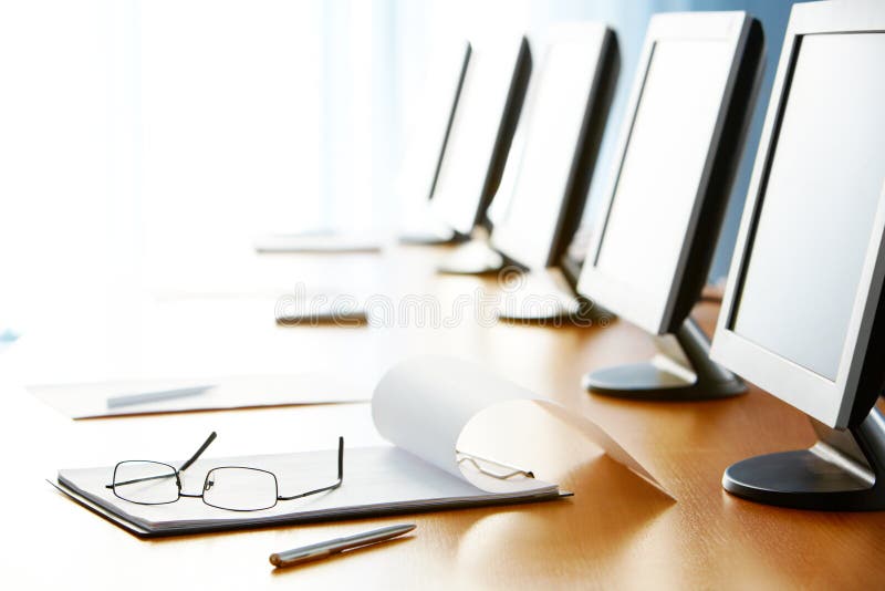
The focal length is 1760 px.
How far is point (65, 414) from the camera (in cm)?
143.2
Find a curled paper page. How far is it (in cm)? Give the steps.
Pixel: (454, 402)
Edge pixels: (374, 395), (670, 495)
Size in the image = sqrt((670 - 374)^2 + (495 - 395)^2) = 312 px
Real size: about 22.7 cm
Distance = focal length * real size / size in the image = 1760 * 22.7 / 312 = 128.1 cm
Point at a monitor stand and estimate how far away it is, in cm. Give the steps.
Pixel: (670, 372)
Edge pixels: (583, 382), (736, 375)
Size in the image = sqrt((736 - 583)^2 + (382 - 375)^2) = 153 px
Real size: about 13.4 cm
Distance = focal length * real size / size in the image = 1760 * 13.4 / 153 = 154.1 cm
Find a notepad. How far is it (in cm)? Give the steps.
Pixel: (372, 472)
Edge pixels: (66, 494), (593, 423)
Size in the image = sqrt((593 - 66)^2 + (494 - 423)^2) = 532 px
Real size: about 37.5 cm
Distance = focal length * real size / size in the image = 1760 * 37.5 / 532 = 124.1 cm
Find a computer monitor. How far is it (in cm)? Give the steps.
Pixel: (674, 198)
Edge pixels: (641, 397), (704, 12)
Size in the image = sqrt((704 - 641)^2 + (397 - 12)^2) = 390 px
Real size: about 33.4 cm
Distance = focal length * real size / size in the image = 1760 * 33.4 / 390 = 150.7 cm
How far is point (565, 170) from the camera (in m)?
1.765
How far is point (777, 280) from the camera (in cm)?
128.7
